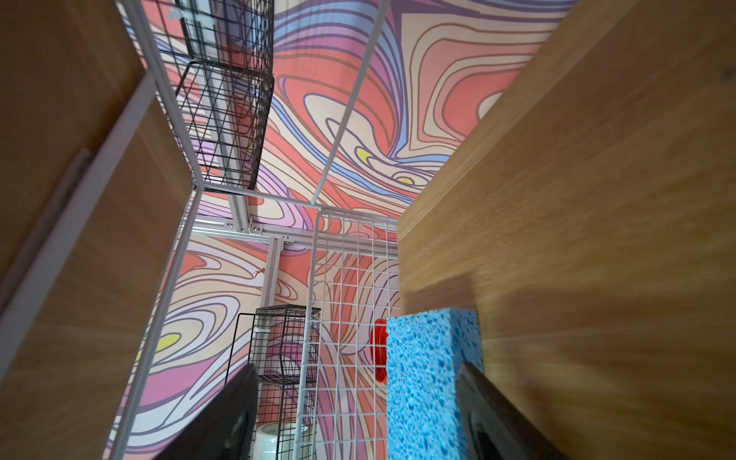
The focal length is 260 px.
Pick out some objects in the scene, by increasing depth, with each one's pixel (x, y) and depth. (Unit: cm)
1. blue sponge: [426, 351]; 12.7 cm
2. black wire basket: [276, 343]; 56.7 cm

